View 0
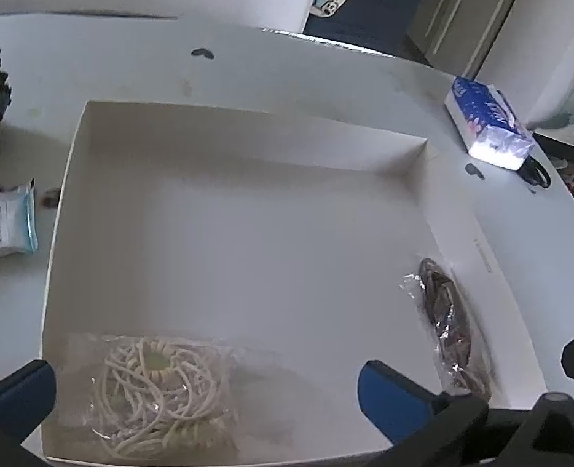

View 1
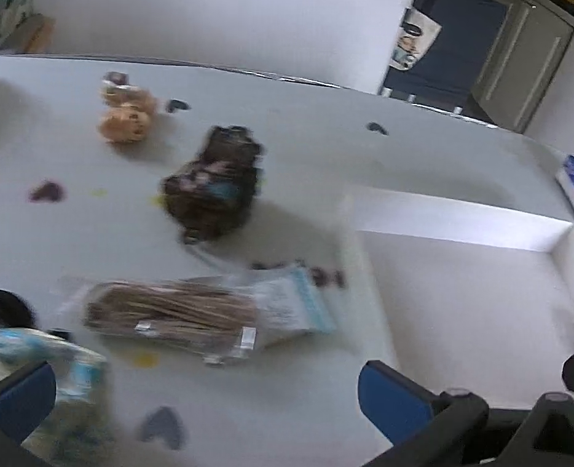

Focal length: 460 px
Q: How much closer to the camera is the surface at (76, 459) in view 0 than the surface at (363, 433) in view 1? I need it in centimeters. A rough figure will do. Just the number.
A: 11
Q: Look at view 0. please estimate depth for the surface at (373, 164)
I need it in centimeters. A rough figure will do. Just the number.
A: 44
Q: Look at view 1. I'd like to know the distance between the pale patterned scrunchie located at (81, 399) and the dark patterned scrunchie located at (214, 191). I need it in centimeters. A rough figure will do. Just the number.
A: 19
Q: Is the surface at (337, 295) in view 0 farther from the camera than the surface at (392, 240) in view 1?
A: No
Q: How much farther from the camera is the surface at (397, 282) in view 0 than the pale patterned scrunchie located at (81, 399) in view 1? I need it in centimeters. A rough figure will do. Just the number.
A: 16
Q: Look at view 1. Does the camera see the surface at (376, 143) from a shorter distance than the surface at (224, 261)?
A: No
